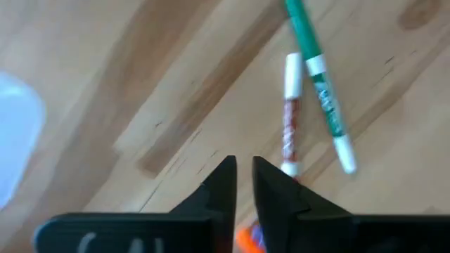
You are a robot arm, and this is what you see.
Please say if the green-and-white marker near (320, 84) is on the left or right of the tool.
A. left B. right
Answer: B
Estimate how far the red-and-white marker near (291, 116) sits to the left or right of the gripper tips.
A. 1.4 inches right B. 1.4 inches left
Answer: A
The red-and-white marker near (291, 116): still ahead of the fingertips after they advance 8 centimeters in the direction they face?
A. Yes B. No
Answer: B
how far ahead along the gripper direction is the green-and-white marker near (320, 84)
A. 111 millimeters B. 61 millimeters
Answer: B
